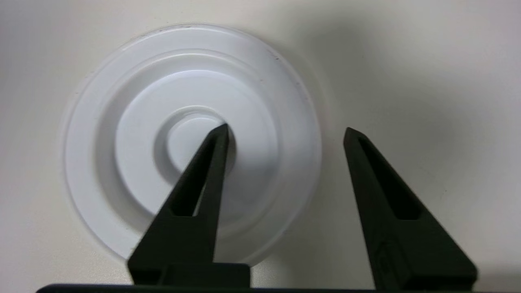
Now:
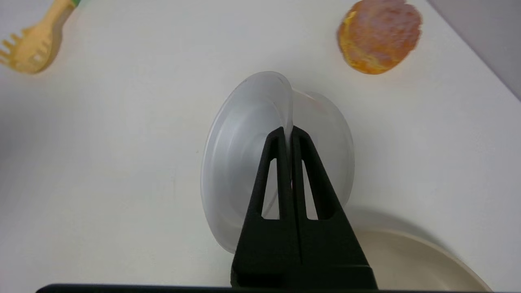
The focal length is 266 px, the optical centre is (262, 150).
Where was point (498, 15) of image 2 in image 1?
out of view
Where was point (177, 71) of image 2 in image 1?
out of view
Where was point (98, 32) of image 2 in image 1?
out of view
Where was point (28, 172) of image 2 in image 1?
out of view
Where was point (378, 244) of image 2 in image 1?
out of view
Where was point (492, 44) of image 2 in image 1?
out of view
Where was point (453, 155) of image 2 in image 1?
out of view
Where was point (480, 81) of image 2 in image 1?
out of view
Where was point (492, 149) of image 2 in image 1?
out of view
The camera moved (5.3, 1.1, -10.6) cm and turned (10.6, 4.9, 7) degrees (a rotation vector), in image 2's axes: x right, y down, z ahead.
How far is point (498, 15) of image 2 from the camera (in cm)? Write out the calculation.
In image 1: out of view, so can't triangulate
Estimated depth: about 29.0 cm
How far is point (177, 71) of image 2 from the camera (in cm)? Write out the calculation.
In image 1: out of view, so can't triangulate
Estimated depth: about 27.5 cm
